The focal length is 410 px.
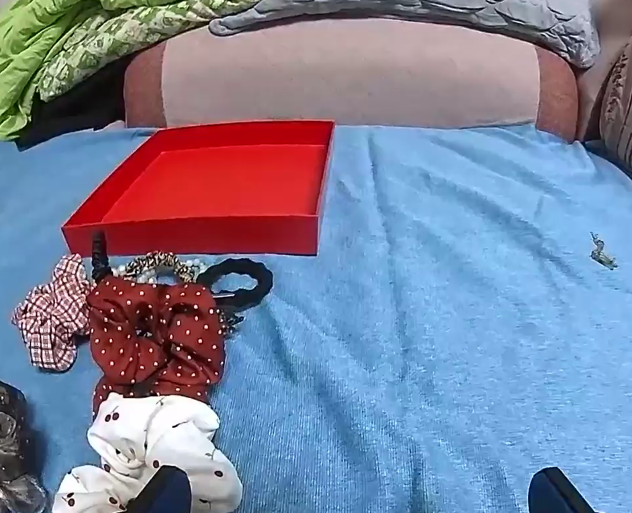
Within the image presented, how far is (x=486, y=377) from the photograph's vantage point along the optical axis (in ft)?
0.71

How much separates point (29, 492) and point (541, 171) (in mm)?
597

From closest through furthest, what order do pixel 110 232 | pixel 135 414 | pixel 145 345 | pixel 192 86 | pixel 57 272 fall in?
pixel 135 414 < pixel 145 345 < pixel 57 272 < pixel 110 232 < pixel 192 86

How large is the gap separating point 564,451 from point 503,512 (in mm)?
55

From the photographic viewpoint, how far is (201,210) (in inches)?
15.17

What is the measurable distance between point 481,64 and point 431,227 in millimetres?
419

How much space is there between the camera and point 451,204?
1.272 ft

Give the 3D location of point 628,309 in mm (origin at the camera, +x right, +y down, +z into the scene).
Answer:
(257, 29, 264)

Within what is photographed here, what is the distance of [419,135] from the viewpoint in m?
0.57

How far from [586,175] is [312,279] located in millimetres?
439

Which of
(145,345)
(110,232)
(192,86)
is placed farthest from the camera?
(192,86)

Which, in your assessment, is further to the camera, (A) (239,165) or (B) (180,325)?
(A) (239,165)

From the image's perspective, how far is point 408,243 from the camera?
13.20 inches

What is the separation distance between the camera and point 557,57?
595 mm

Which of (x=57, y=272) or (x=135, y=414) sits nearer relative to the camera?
(x=135, y=414)

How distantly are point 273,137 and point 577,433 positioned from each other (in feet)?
1.51

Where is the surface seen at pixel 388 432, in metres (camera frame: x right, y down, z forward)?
(0.036, 0.088, 0.188)

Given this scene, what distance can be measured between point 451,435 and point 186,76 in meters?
0.65

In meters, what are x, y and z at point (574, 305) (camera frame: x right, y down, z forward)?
(0.198, 0.029, 0.267)

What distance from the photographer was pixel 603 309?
264 mm

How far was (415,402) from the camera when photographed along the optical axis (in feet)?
0.67

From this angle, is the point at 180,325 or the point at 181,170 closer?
the point at 180,325

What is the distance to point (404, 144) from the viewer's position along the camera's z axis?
0.52 metres
